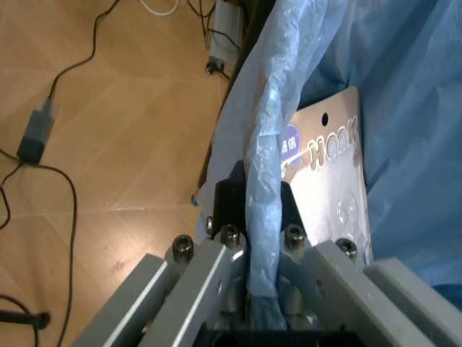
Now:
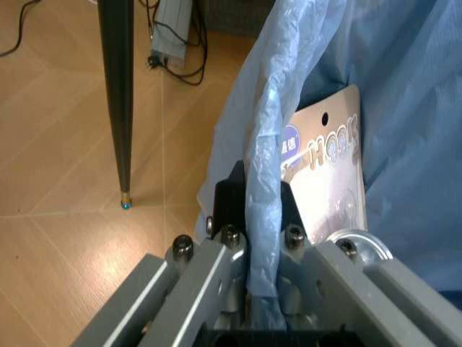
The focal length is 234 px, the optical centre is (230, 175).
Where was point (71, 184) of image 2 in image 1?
[147, 182]
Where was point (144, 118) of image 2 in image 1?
[206, 120]
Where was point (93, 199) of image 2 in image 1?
[166, 196]
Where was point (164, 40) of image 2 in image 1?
[221, 47]
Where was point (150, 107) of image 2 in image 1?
[210, 110]
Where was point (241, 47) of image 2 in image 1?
hidden
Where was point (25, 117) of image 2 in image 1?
[103, 120]
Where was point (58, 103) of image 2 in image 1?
[130, 106]
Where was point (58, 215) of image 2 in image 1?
[137, 210]
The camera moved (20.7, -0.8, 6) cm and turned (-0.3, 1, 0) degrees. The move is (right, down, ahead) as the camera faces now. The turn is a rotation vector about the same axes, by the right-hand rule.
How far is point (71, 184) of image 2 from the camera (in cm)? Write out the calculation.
Same point in image 1: (147, 182)
Lens distortion: small
With the camera's turn undone = (147, 182) rotated by (0.3, -1, 0) degrees = (142, 181)
Disparity in x = 142 - 71 = 71 px
Pixels from centre = 142 - 230 = -88 px
Depth = (focal length * move right - pixels from centre * move ahead) / disparity = (234 * 20.7 - (-88) * 6) / 71 = (4843.8 - (-528)) / 71 = 5371.8 / 71 = 75.7 cm
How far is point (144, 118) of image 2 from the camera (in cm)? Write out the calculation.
Same point in image 1: (206, 120)
Lens distortion: small, but non-square pixels can throw off triangulation
Depth by eye: about 86.9 cm
